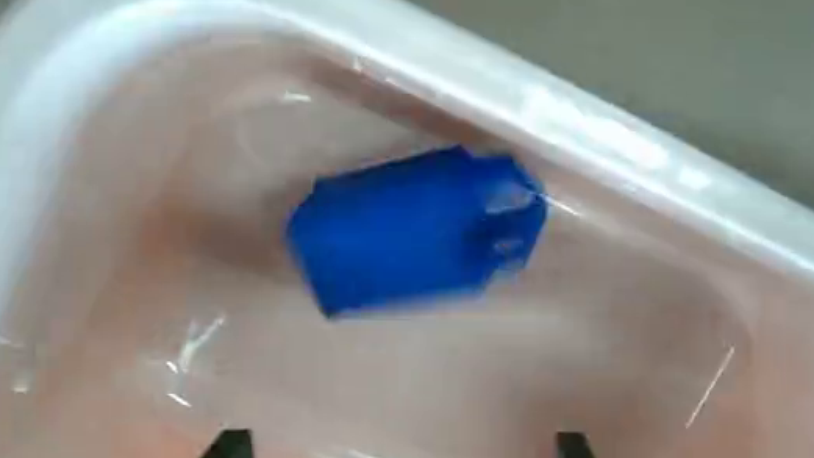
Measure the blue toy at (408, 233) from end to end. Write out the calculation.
Physical span ~ 11.1 cm
Edge pixels: (296, 262), (547, 198)
Apparent span = sqrt((547 - 296)**2 + (262 - 198)**2) = 259 px
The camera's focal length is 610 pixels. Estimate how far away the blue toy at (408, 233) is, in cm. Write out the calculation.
Distance from the camera = focal length * physical span / apparent span = 610 * 11.1 / 259 = 26.1 cm
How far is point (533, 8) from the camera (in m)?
0.267
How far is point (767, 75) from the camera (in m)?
0.286
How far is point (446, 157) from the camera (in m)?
0.257
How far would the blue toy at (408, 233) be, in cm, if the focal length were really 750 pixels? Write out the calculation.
Distance from the camera = focal length * physical span / apparent span = 750 * 11.1 / 259 = 32.1 cm
